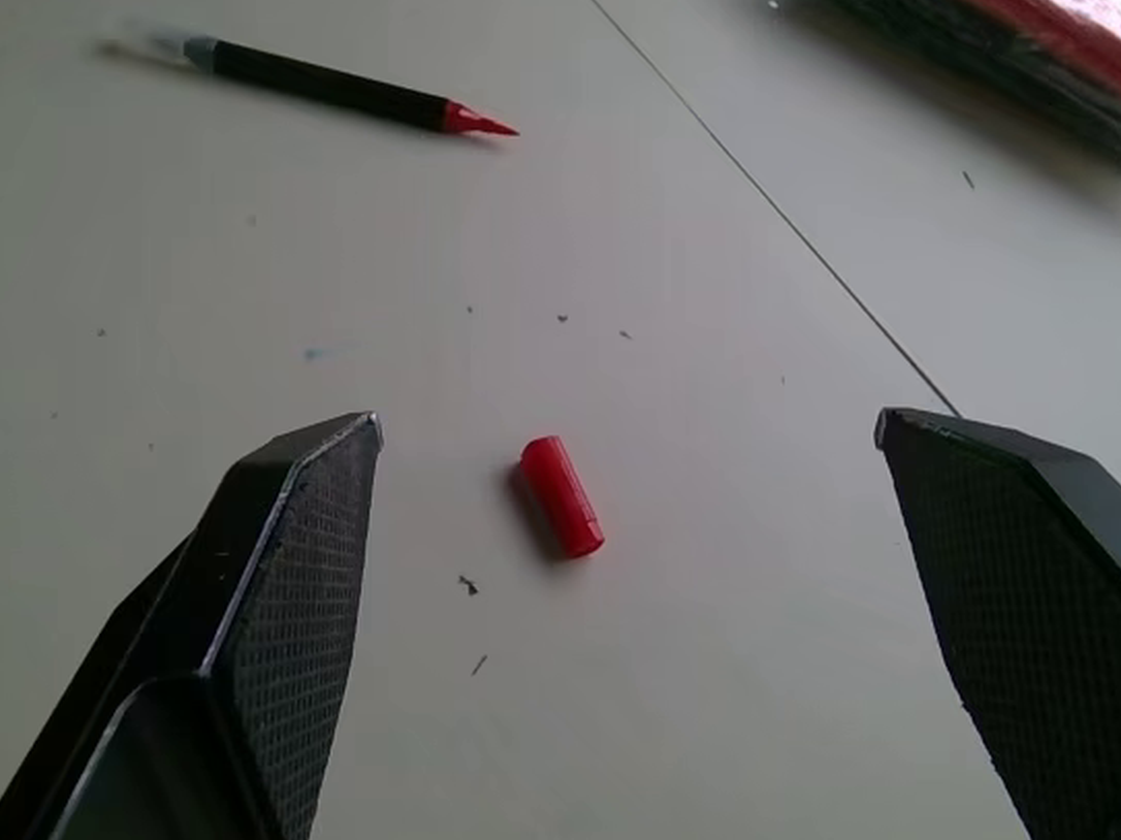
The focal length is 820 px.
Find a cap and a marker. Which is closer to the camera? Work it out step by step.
Cap: at (562, 494), depth ≈ 20.1 cm
Marker: at (325, 83), depth ≈ 28.5 cm
Compare the depths: 20.1 < 28.5
Closer: cap
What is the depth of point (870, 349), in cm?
28.5
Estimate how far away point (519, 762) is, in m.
0.17
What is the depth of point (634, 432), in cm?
23.2
